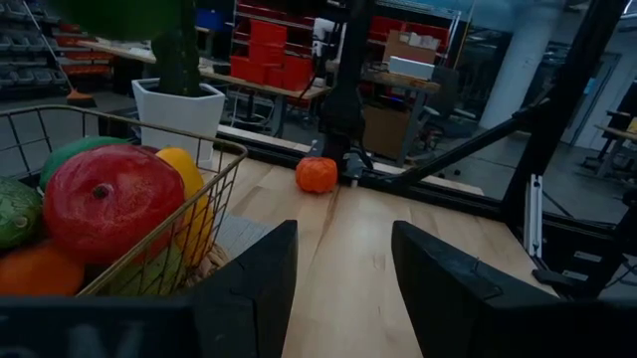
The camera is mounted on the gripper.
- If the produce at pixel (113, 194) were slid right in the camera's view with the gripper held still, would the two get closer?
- Yes.
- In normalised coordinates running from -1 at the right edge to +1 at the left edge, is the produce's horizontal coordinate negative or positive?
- Positive.
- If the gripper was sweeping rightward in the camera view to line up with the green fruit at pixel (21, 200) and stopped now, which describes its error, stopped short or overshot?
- Overshot.
